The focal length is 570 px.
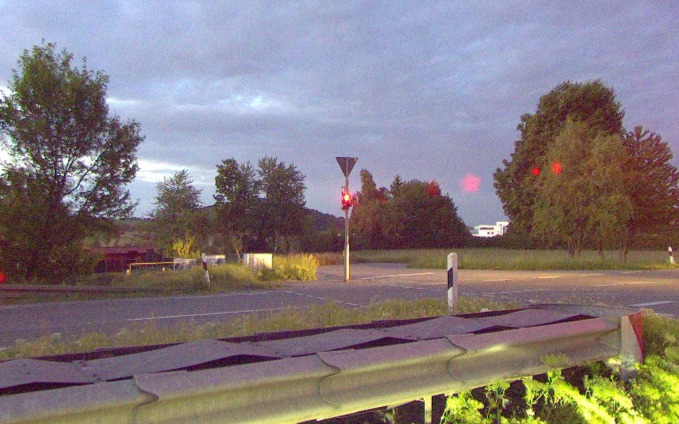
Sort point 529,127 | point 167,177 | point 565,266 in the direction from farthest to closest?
point 167,177 > point 529,127 > point 565,266

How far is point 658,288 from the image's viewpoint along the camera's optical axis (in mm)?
17034

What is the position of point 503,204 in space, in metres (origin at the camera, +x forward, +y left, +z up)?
(41.84, -11.46, 0.47)

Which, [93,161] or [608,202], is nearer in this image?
[93,161]

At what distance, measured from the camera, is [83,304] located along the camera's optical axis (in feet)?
40.6

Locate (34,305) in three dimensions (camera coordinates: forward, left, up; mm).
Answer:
(12047, 6878, -2032)

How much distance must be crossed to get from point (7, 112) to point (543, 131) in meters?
35.5

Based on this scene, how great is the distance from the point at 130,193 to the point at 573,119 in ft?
111

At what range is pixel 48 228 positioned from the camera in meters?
16.4

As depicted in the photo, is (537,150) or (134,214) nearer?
(134,214)

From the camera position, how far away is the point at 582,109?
40752mm

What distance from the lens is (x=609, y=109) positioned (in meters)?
40.9

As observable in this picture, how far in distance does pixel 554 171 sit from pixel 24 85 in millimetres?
29050

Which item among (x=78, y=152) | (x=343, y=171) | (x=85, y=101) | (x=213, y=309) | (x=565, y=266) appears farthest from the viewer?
(x=565, y=266)

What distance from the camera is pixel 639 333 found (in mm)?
5264

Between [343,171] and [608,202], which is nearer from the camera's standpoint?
[343,171]

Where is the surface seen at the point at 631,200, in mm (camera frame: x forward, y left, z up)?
(35953, -17170, 631)

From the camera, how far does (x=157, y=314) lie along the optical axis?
10.8 meters

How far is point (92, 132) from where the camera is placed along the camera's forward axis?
639 inches

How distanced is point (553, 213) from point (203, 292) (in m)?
27.0

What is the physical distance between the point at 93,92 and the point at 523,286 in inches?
553

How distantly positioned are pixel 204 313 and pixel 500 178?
117 feet

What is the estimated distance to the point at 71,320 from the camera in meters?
9.76
